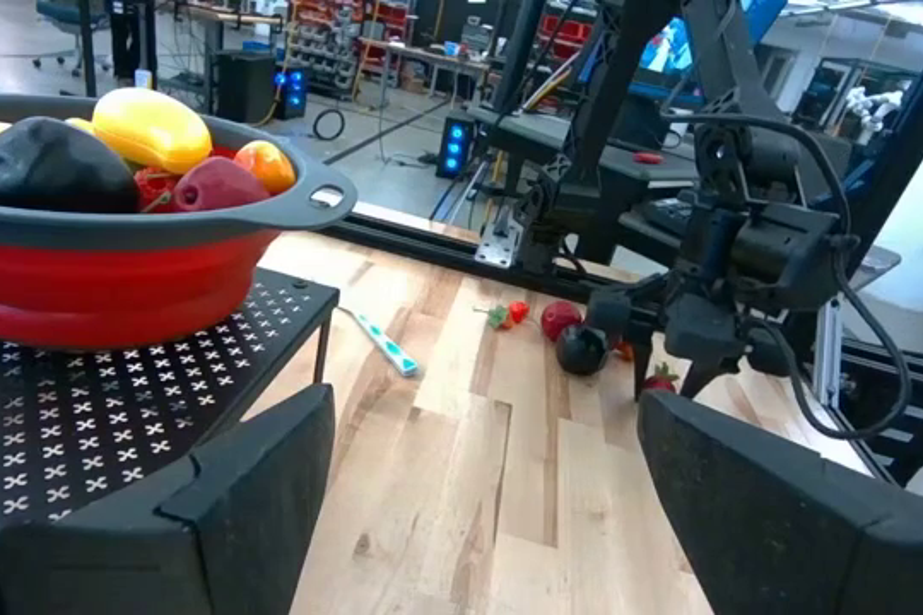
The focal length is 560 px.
(1) Against the red bowl located at (x=55, y=281), is the small red fruit located at (x=561, y=315) farther from or nearer to the camera? Choose farther or closer.
1: farther
2: closer
Solution: 1: farther
(2) Which sideways direction should the gripper take to line up with the red bowl located at (x=55, y=281)?
1: right
2: left
Solution: 2: left
(3) To place the red bowl located at (x=55, y=281) at the small red fruit located at (x=561, y=315), which direction across the image would it travel, left or right?
1: left
2: right
Solution: 2: right
